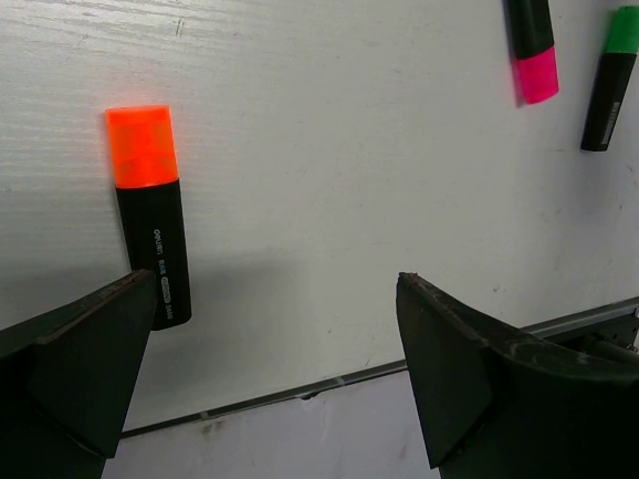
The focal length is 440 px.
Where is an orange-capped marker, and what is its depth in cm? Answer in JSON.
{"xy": [146, 174], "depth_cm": 18.4}
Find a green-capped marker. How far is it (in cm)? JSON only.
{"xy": [622, 43], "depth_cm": 31.6}
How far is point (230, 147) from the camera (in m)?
0.213
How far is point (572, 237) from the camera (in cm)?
38.0
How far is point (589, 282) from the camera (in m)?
0.417
